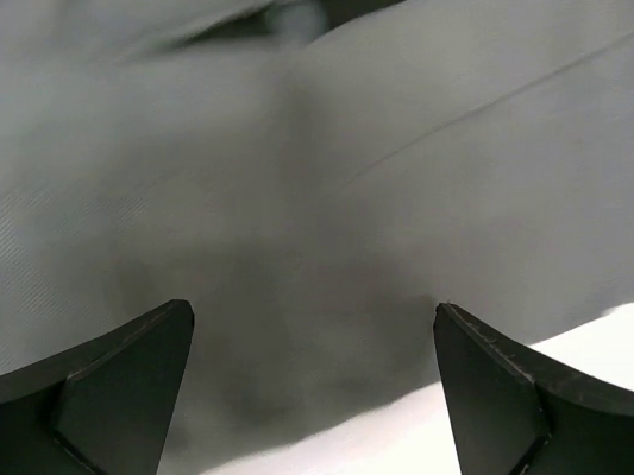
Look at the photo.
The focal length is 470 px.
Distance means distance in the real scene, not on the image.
The Euclidean distance from point 42,472 to point 104,339 measures 3.8 centimeters.
The Euclidean distance from point 581,46 to point 218,274 measures 14.9 centimeters.
The Euclidean distance from point 484,415 to point 353,24 measures 11.8 centimeters.
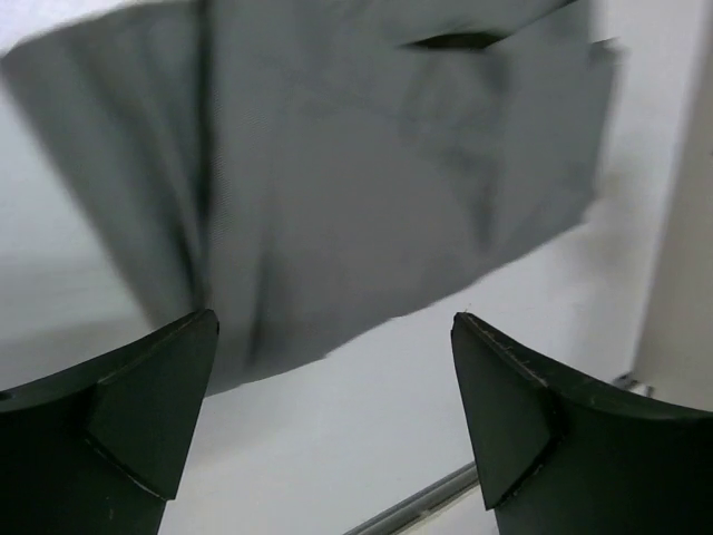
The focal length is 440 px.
The Euclidean distance from point 515,451 to point 646,175 measures 57.9 centimeters.
The Euclidean distance from point 583,23 to point 374,226 measures 25.4 centimeters.
The Euclidean distance from point 518,211 to point 428,301 measures 10.9 centimeters.
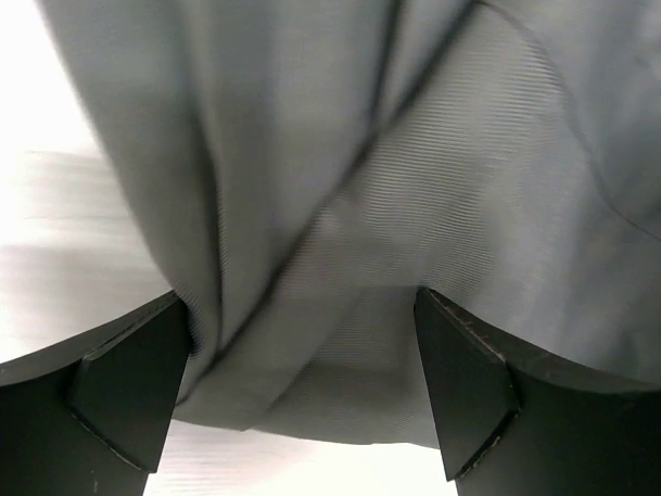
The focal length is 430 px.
The Euclidean distance from point 88,46 to point 141,132 measures 2.4 centimeters.
The Euclidean distance from point 490,28 to point 39,183 measures 14.0 centimeters.
The Euclidean distance from point 215,316 to point 325,467 measures 10.8 centimeters.
